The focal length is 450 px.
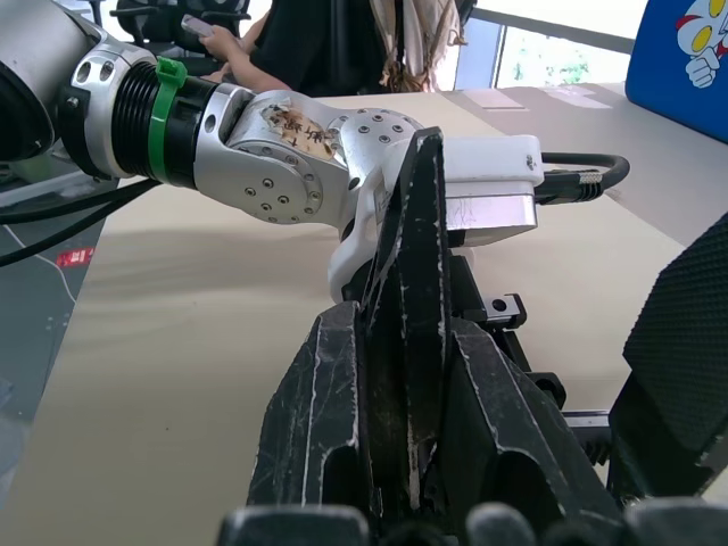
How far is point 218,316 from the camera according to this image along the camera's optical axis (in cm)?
24.3

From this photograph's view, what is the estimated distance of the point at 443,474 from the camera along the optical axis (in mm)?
74

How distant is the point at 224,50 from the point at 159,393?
118.9cm

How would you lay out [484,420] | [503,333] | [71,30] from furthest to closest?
[71,30], [503,333], [484,420]

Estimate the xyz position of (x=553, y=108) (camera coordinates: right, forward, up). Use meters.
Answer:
(0.250, 0.590, 0.216)

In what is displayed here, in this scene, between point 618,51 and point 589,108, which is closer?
point 589,108

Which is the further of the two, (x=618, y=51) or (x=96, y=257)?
(x=618, y=51)

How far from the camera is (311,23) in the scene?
3.383 ft

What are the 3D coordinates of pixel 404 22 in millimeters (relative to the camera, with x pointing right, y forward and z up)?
(94, 1081, 608)

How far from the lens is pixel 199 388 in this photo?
7.94 inches

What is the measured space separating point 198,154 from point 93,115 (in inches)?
1.94

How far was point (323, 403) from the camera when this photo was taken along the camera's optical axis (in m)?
0.062

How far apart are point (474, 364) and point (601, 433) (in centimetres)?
7.2

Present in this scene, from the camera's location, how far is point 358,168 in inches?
8.03

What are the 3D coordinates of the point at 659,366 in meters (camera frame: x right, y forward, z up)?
(0.061, 0.092, -0.020)

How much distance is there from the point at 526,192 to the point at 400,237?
0.066m

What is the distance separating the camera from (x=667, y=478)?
0.306 feet

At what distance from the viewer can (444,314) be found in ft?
0.243

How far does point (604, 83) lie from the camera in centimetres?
72.2

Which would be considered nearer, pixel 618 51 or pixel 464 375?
pixel 464 375

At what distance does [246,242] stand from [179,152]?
0.100 m

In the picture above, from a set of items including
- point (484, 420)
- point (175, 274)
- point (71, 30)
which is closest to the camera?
point (484, 420)

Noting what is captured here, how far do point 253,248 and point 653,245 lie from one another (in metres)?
0.279
